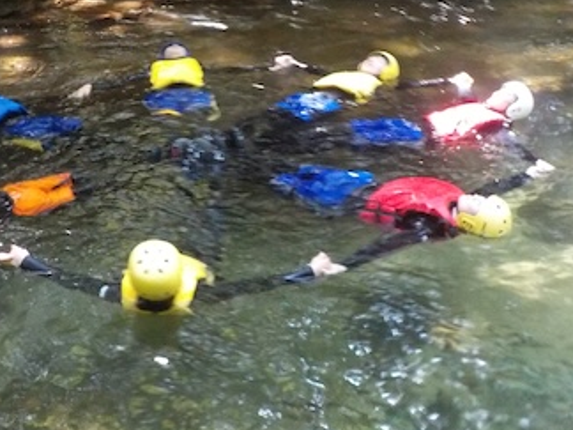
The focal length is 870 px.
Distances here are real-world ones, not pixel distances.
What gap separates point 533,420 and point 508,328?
55cm

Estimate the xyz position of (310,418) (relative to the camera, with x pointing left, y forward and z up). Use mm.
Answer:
(-89, 3500, -790)

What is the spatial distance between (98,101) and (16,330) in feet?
9.03

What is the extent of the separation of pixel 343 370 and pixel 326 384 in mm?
116

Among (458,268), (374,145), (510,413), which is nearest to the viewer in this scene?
(510,413)

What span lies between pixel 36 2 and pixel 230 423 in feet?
19.7

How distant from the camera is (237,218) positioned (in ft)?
15.8

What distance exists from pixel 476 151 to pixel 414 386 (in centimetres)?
243

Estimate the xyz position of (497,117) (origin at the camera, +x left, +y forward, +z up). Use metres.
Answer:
(-1.38, 5.78, 0.64)

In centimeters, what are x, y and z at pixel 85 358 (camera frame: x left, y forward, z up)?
(86, 376, -61)

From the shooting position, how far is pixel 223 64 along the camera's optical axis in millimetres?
7111

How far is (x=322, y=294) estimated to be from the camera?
13.7ft

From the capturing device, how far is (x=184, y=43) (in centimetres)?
757

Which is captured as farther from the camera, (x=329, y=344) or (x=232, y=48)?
(x=232, y=48)

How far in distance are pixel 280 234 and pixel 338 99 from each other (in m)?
1.86

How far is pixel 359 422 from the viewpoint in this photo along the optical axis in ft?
11.4

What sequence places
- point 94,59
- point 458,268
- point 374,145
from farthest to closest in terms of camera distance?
point 94,59 → point 374,145 → point 458,268

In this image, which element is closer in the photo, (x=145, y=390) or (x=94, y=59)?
(x=145, y=390)

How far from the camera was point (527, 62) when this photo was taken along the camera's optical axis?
23.8 feet

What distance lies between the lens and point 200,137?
5602 millimetres

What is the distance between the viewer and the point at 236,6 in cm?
867

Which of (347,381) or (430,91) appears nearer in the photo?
(347,381)

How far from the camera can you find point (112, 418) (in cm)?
345
